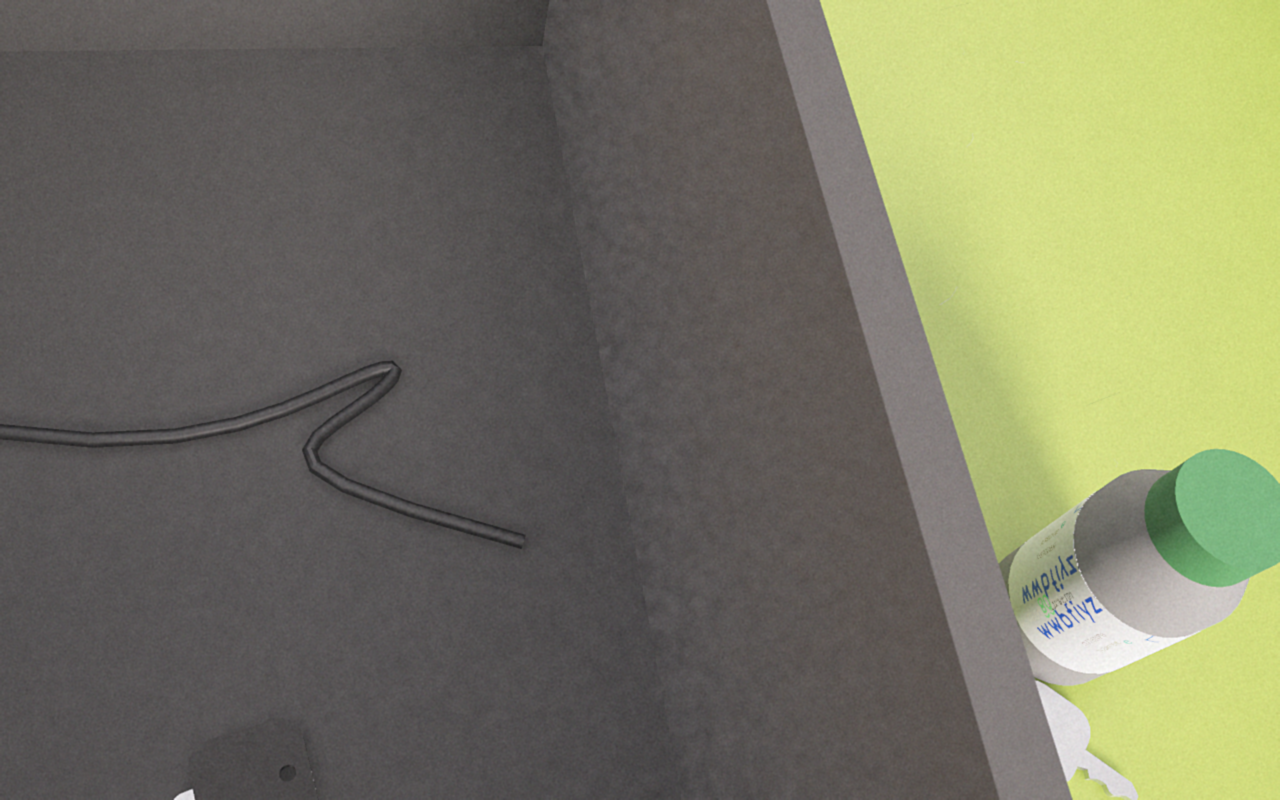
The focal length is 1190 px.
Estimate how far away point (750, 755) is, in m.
0.246
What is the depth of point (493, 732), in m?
0.304
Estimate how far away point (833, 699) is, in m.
0.200
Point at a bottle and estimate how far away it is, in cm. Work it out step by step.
Location: (1142, 564)
Edges: (1111, 480), (1183, 638)
Size in the image = √((1183 - 1111)² + (638 - 480)²) = 174 px
Real size ≈ 4.2 cm
Distance from the camera = focal length × real size / size in the image = 1190 × 4.2 / 174 = 28.7 cm
